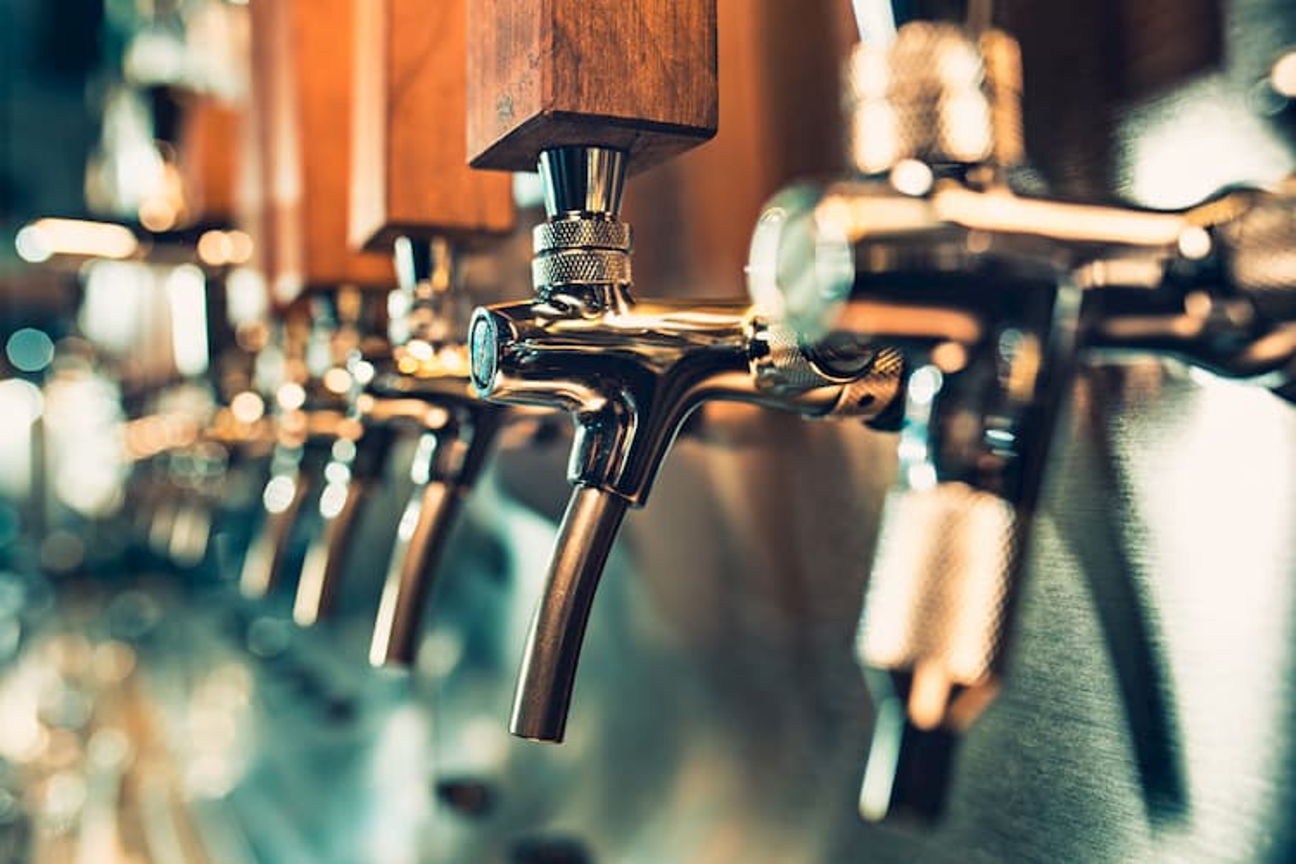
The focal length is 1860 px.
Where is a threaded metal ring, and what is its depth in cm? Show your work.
Location: (581, 235)
Edge pixels: (531, 235), (629, 234)
Size in pixels = √((629 - 531)² + (235 - 234)²) = 98 px
Actual size ≈ 2.5 cm
Depth = focal length · actual size / size in pixels = 1860 · 2.5 / 98 = 47.4 cm
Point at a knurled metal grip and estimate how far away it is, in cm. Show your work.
Location: (940, 583)
Edge pixels: (923, 666), (959, 482)
Size in pixels = √((959 - 923)² + (666 - 482)²) = 187 px
Actual size ≈ 3.3 cm
Depth = focal length · actual size / size in pixels = 1860 · 3.3 / 187 = 32.8 cm
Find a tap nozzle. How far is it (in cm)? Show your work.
Location: (436, 443)
Edge pixels: (408, 664), (443, 239)
Size in pixels = √((443 - 408)² + (664 - 239)²) = 426 px
Actual size ≈ 13.9 cm
Depth = focal length · actual size / size in pixels = 1860 · 13.9 / 426 = 60.7 cm
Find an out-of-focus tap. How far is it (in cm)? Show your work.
Location: (958, 356)
Edge pixels: (930, 813), (951, 25)
Size in pixels = √((951 - 930)² + (813 - 25)²) = 788 px
Actual size ≈ 14.1 cm
Depth = focal length · actual size / size in pixels = 1860 · 14.1 / 788 = 33.3 cm
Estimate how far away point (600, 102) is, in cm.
45.7
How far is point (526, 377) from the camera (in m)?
0.462
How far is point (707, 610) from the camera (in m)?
0.690
